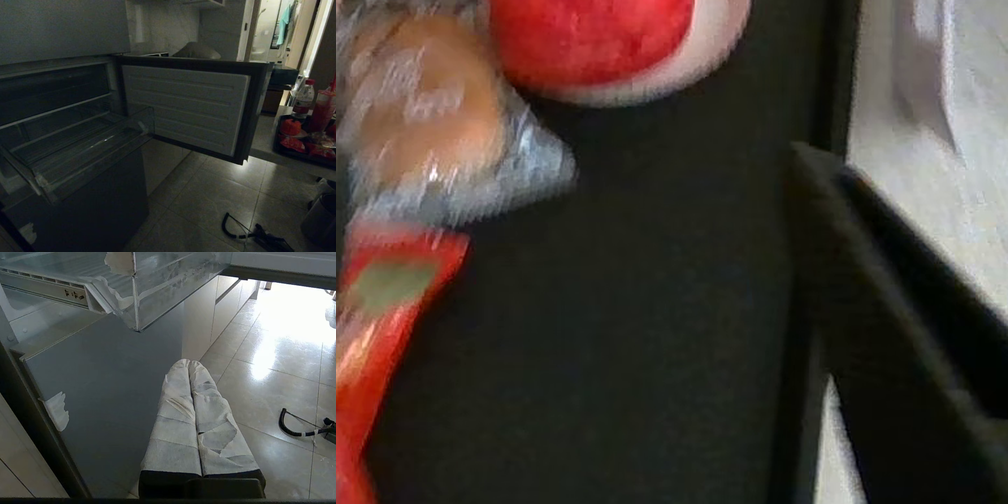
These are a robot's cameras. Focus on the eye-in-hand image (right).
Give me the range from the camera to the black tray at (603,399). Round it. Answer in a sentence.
The range from the camera to the black tray at (603,399) is 0.28 metres.
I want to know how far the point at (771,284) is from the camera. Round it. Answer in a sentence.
The camera sees the point at (771,284) at a depth of 0.30 metres.
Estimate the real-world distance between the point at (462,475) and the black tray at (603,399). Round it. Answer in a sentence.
As the crow flies, the point at (462,475) to the black tray at (603,399) is 0.05 metres.
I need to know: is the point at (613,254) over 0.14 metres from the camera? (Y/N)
Y
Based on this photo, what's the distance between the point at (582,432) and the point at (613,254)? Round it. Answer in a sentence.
A string stretched from the point at (582,432) to the point at (613,254) would measure 0.06 metres.
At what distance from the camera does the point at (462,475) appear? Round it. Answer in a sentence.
The camera is separated from the point at (462,475) by 0.27 metres.
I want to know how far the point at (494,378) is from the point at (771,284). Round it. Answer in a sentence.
As the crow flies, the point at (494,378) to the point at (771,284) is 0.10 metres.
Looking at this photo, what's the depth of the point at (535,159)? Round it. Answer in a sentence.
The z-distance from the camera to the point at (535,159) is 0.30 metres.
